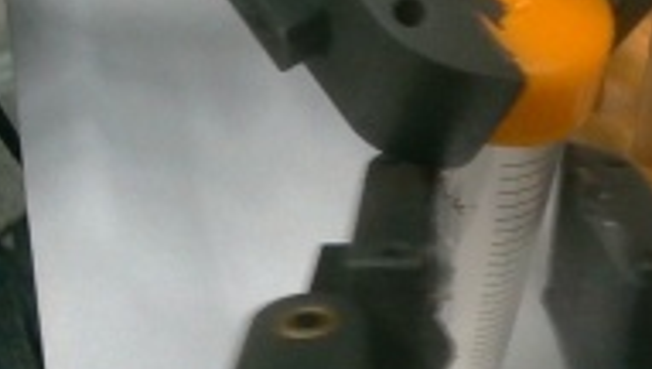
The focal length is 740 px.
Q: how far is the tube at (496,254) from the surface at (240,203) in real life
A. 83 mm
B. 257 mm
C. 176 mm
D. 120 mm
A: C
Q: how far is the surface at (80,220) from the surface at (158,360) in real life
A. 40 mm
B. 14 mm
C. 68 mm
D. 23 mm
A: C
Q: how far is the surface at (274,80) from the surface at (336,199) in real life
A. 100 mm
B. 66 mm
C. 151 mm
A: B
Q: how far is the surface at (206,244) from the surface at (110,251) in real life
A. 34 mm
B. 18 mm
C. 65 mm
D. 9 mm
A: A
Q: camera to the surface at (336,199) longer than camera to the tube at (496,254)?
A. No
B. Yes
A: B
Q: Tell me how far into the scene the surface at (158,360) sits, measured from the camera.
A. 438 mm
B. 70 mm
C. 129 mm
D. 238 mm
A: D
